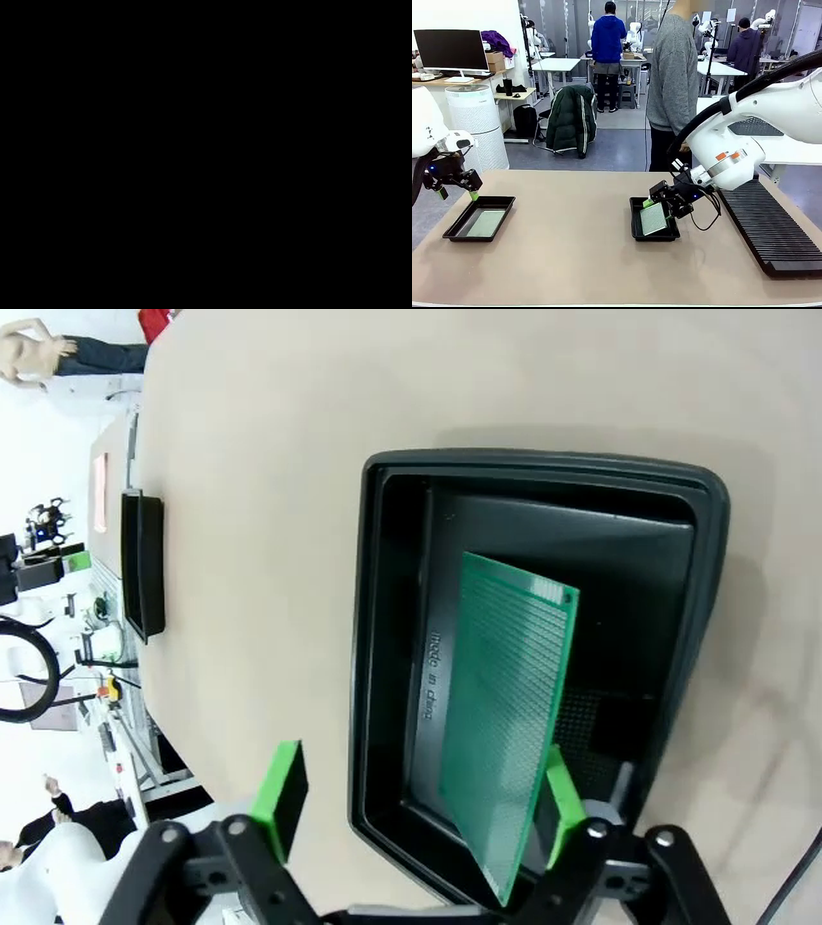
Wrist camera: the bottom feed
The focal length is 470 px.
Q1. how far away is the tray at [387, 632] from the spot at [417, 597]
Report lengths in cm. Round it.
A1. 2 cm.

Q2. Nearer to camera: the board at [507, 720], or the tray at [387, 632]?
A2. The board.

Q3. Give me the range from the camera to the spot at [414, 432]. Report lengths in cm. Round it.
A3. 21 cm.

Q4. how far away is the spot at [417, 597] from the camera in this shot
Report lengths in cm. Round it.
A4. 21 cm.

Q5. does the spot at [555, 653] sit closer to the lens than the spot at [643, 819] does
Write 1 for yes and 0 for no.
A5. 1

